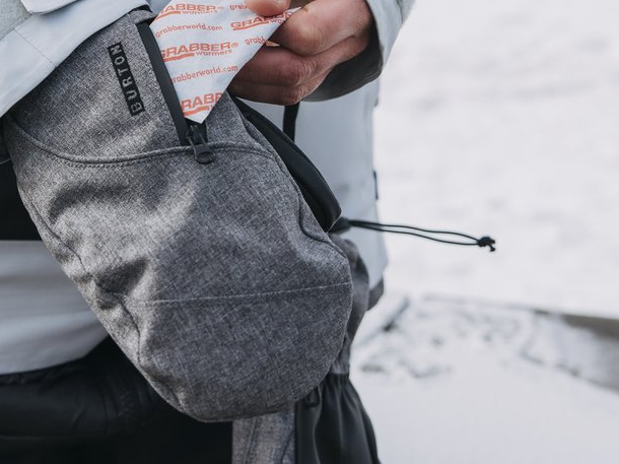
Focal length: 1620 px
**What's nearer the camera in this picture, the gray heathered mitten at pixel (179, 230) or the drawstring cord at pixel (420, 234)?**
gray heathered mitten

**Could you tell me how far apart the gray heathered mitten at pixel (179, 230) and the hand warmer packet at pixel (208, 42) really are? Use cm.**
11.4

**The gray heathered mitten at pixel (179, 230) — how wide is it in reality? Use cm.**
12.9

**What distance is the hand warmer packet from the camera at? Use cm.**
91.1

